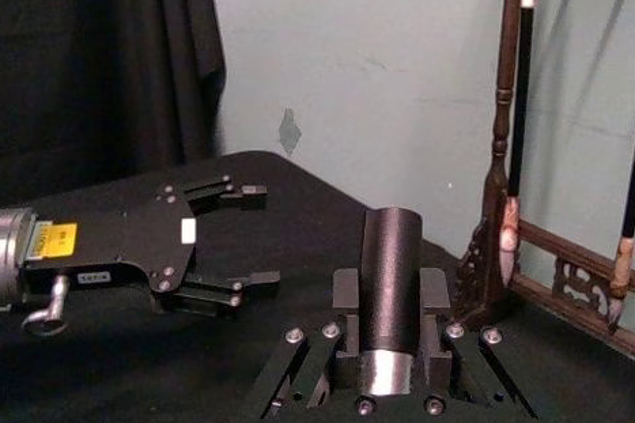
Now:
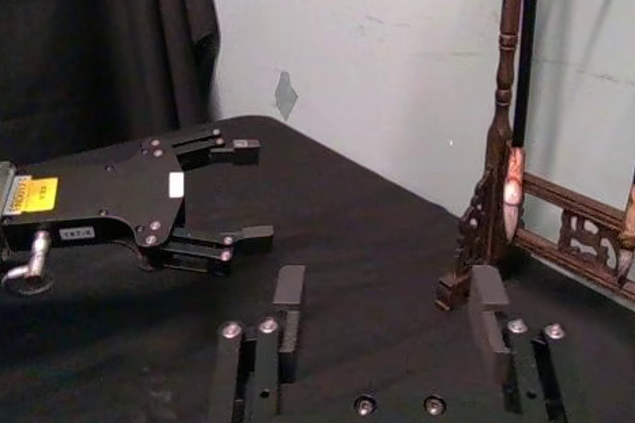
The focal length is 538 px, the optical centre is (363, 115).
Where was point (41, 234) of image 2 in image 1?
[60, 279]
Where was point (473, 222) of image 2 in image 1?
[471, 266]
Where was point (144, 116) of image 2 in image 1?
[151, 150]
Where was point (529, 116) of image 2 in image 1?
[524, 165]
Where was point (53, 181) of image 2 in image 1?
[72, 227]
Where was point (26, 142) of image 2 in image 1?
[35, 174]
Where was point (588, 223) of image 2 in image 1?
[580, 271]
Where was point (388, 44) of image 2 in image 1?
[390, 88]
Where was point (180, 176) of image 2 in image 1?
[191, 222]
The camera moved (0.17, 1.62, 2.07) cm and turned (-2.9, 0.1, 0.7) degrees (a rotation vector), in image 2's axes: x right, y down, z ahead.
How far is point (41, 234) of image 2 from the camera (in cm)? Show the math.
Same point in image 1: (60, 279)
Lens distortion: small
With the camera's turn undone = (60, 279) rotated by (2.9, -0.1, -0.7) degrees = (65, 253)
Shift in x = 65 - 41 = 24 px
Pixels from centre = 65 - 363 = -298 px
Depth = (focal length × move right - pixels from centre × move ahead) / shift = (538 × 0.17 - (-298) × 2.07) / 24 = (91.46 - (-616.86)) / 24 = 708.32 / 24 = 29.5 cm
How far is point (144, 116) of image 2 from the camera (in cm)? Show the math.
Same point in image 1: (151, 150)
Lens distortion: small
With the camera's turn undone = (151, 150) rotated by (2.9, -0.1, -0.7) degrees = (151, 125)
Shift in y = 125 - 116 = 9 px, too small to triangulate
Depth by eye ≈ 93.2 cm
